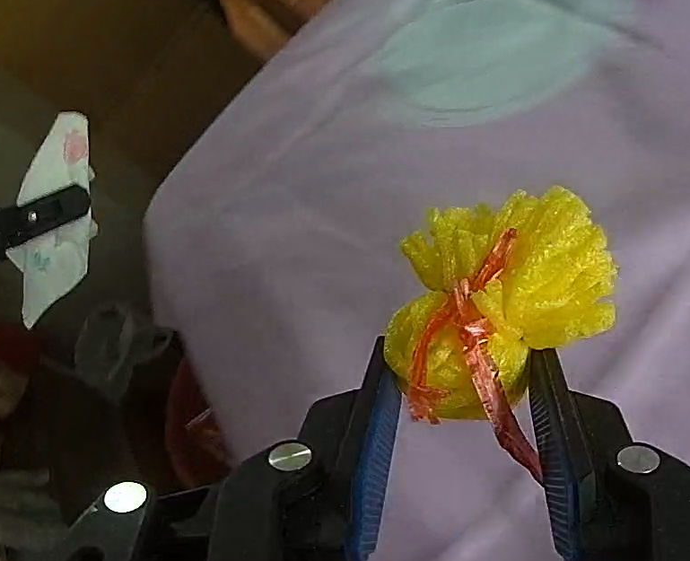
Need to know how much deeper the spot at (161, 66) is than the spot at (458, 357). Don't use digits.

one hundred fifty-one centimetres

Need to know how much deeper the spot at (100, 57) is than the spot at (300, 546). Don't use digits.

one hundred forty-two centimetres

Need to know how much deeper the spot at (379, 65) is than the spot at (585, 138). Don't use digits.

ten centimetres

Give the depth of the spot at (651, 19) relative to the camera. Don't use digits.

twenty-two centimetres

